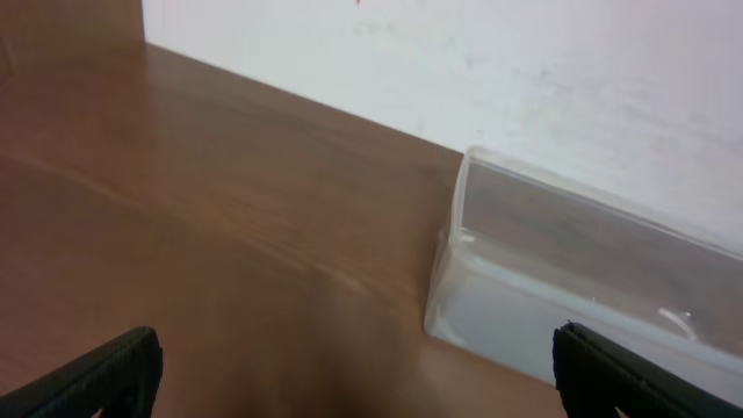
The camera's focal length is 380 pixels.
<question>The container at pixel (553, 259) — how far ahead of the fingertips along the approach axis (cm)? Number only.</question>
<answer>28.4</answer>
<question>The gripper must shift which way to line up with the container, left or right?</question>
<answer>right</answer>
